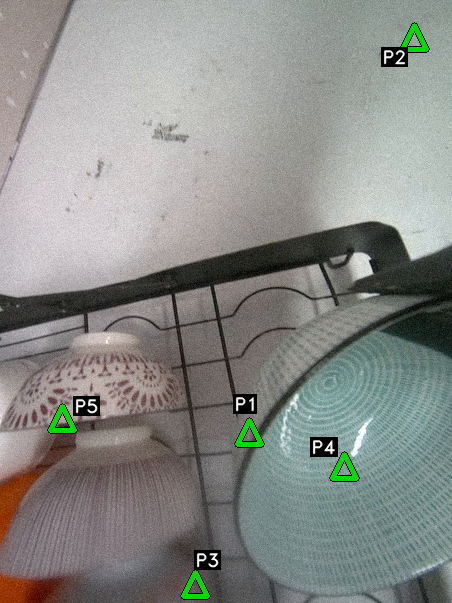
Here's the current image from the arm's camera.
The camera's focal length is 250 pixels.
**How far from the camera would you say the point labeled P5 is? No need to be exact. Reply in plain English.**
Approximately 13 cm.

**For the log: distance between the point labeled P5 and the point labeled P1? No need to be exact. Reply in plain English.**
They're about 11 cm apart.

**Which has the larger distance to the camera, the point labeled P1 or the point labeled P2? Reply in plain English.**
The point labeled P2 is farther.

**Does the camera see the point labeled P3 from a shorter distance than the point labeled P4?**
no

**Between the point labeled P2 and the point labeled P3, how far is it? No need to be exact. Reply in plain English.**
Around 50 cm.

